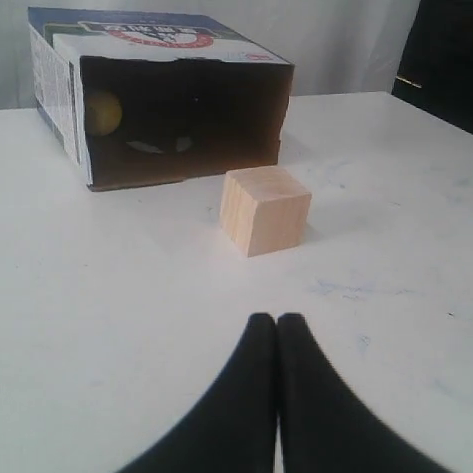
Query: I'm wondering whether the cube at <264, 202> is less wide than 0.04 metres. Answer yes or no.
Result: No
